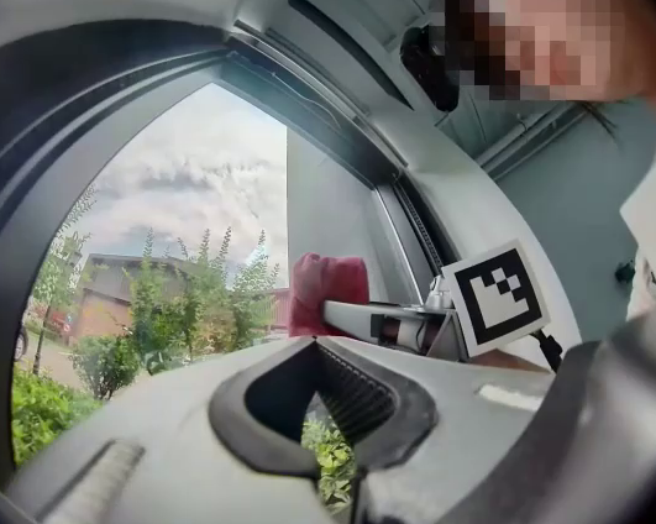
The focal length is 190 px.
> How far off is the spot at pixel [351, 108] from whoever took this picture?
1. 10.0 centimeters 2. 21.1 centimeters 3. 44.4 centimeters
3
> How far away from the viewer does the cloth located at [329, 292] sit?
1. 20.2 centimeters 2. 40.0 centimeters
1
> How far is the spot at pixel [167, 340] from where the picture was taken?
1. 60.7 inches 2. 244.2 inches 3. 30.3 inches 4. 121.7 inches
1
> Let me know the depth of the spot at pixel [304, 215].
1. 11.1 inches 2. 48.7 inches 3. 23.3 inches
2
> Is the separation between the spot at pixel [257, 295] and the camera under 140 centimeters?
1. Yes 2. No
2
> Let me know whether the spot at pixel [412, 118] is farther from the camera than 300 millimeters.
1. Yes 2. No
1
